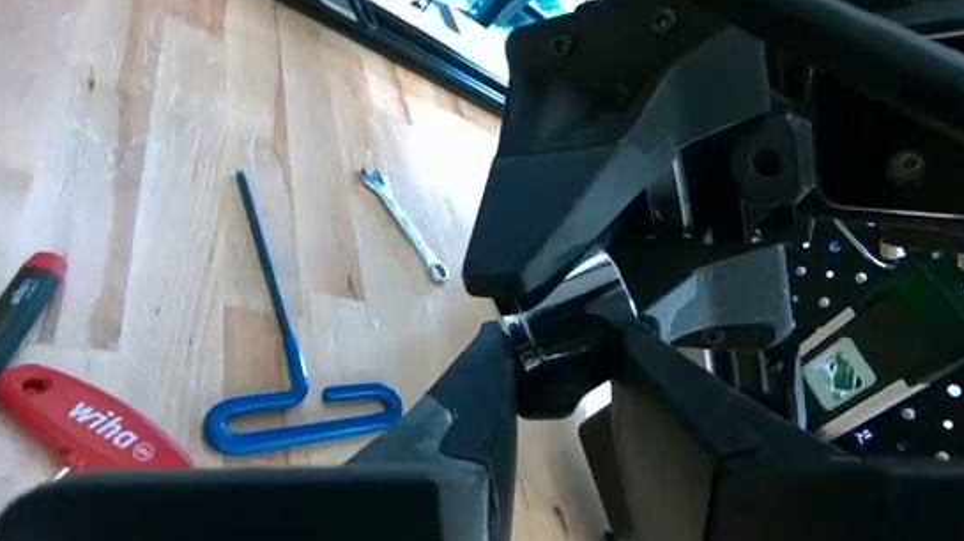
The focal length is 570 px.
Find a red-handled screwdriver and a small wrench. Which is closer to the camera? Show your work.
Red-handled screwdriver: pixel (68, 419), depth: about 20.3 cm
Small wrench: pixel (402, 221), depth: about 43.4 cm
Depths: 20.3 < 43.4
Closer: red-handled screwdriver
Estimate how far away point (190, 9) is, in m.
0.433
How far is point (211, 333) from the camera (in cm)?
27.7
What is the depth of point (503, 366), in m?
0.083
